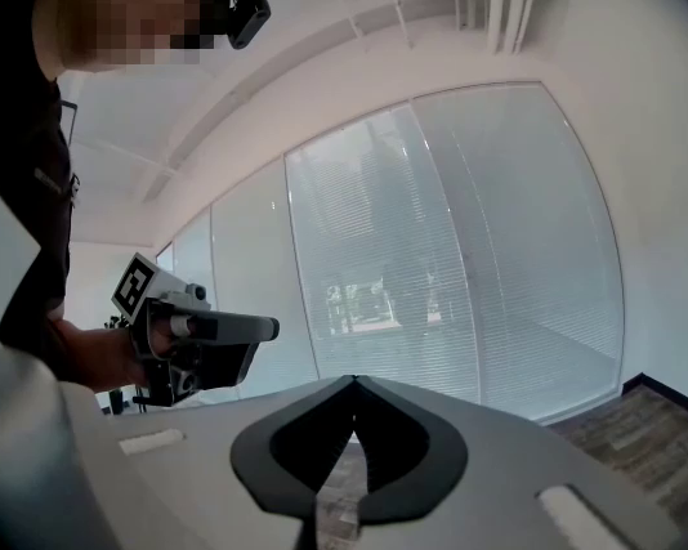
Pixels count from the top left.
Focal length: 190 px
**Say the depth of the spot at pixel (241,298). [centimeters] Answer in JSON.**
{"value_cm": 166.6}

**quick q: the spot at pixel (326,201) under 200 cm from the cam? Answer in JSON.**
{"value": true}

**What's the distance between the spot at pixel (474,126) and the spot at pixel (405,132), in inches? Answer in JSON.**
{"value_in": 19.3}

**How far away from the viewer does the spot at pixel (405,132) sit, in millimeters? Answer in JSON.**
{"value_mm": 1176}

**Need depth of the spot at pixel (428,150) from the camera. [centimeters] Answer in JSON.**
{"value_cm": 110.9}

